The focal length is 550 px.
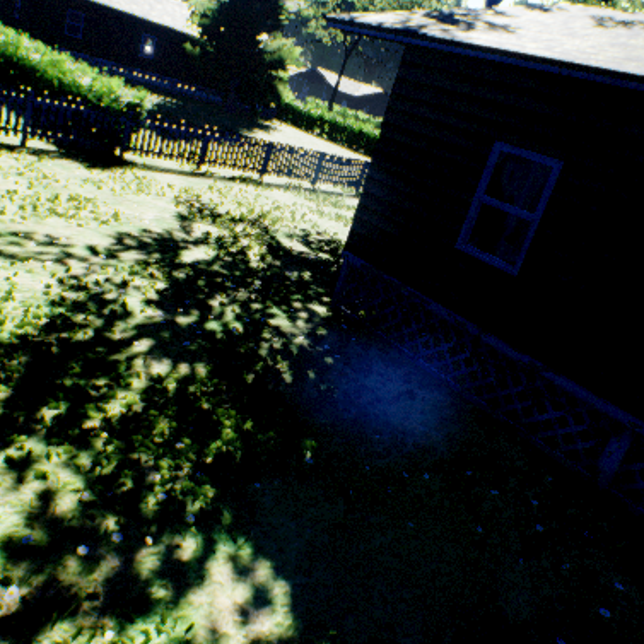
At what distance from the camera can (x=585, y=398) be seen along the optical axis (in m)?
6.61

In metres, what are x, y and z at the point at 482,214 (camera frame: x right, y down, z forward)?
(3.51, -2.38, 11.56)

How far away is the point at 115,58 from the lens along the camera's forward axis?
3741 cm

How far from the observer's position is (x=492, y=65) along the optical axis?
23.5 ft

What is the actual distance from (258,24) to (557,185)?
36482mm

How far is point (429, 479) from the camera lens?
6002 millimetres

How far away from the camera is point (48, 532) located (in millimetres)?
4184

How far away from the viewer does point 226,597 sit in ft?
13.5

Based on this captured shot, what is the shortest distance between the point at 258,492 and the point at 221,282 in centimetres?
491

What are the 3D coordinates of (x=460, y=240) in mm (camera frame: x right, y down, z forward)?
(2019, -1214, 7751)

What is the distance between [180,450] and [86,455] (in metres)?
0.79

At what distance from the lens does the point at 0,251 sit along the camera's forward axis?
26.5 ft

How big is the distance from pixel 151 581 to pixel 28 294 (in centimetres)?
458

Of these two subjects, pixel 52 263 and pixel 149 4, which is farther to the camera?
pixel 149 4

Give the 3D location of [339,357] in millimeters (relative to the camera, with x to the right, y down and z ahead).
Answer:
(269, 487, 8042)

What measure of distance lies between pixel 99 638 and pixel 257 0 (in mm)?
41630

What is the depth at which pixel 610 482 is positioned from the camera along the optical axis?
6735 mm

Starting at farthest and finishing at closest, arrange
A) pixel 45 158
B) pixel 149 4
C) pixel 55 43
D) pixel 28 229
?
pixel 149 4 > pixel 55 43 > pixel 45 158 > pixel 28 229

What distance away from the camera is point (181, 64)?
4043cm

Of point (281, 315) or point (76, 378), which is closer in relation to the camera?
point (76, 378)

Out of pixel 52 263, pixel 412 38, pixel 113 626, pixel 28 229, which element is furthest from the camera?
pixel 28 229

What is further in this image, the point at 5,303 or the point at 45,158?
the point at 45,158

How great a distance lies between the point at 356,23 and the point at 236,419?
17.8ft
